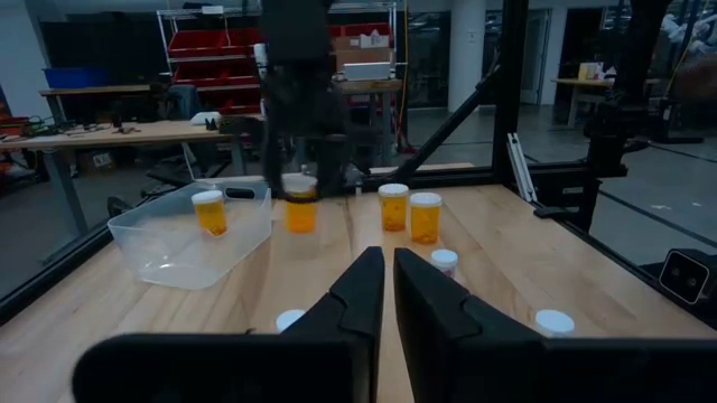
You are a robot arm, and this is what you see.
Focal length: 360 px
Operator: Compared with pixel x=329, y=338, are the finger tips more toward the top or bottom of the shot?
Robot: top
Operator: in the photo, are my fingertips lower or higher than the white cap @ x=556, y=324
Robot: higher
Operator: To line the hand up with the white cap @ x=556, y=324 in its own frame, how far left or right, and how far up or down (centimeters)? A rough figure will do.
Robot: right 14 centimetres, down 12 centimetres
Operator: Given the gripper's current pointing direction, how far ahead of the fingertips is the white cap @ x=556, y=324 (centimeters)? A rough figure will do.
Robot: 13 centimetres
